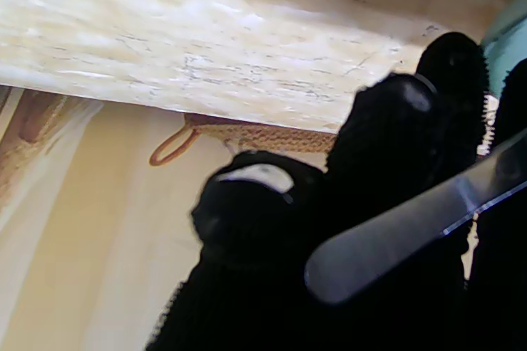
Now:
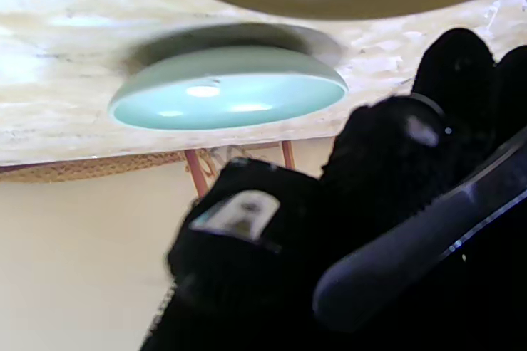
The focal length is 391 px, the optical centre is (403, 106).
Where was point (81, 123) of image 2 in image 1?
[328, 70]
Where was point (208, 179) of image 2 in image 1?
hidden
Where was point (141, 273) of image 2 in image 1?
hidden
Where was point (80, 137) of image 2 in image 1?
[307, 92]
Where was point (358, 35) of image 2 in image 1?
out of view
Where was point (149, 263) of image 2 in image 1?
hidden
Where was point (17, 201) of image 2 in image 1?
[213, 155]
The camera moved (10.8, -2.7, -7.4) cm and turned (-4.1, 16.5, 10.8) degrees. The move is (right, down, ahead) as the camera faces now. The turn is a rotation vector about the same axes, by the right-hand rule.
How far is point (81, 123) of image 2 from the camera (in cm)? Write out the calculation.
Same point in image 1: (328, 70)
Lens distortion: small
With the camera's turn undone = (328, 70) rotated by (4.1, -16.5, -10.8) degrees = (191, 64)
Disparity in x = 191 - 81 = 110 px
Pixels from centre = 191 - 403 = -212 px
Depth = (focal length · move right - pixels from centre · move ahead) / disparity = (391 · 10.8 - (-212) · (-7.4)) / 110 = (4222.8 - 1568.8) / 110 = 2654 / 110 = 24.1 cm
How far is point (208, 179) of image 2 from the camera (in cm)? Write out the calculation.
Same point in image 1: hidden, so can't triangulate
Depth ≈ 41.2 cm
